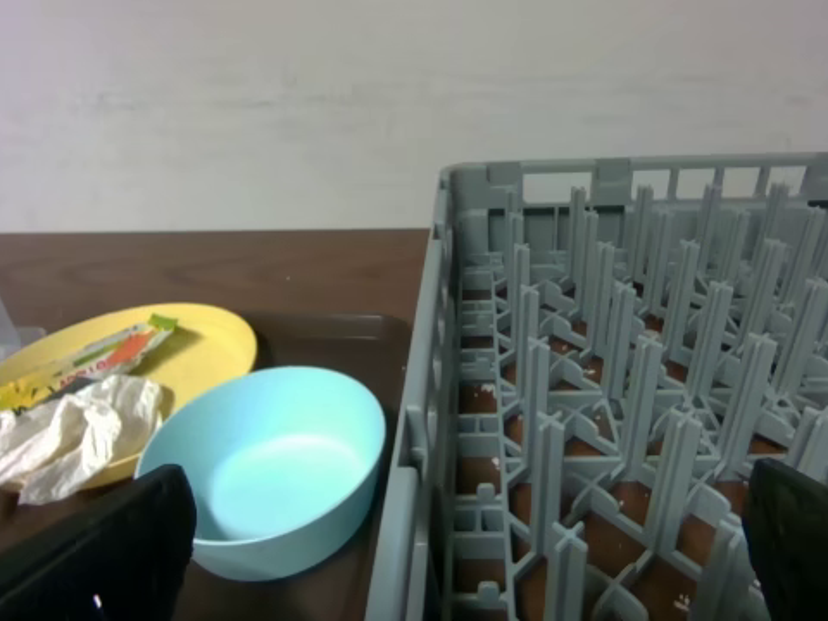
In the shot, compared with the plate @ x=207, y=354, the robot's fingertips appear lower.
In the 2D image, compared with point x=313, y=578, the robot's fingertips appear higher.
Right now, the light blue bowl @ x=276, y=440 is 269 mm from the gripper tips.
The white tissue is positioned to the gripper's left.
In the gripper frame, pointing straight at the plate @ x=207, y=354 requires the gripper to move down.
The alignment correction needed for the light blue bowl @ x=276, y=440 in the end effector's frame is 110 mm to the left and 141 mm down.
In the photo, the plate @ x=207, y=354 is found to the left of the gripper.
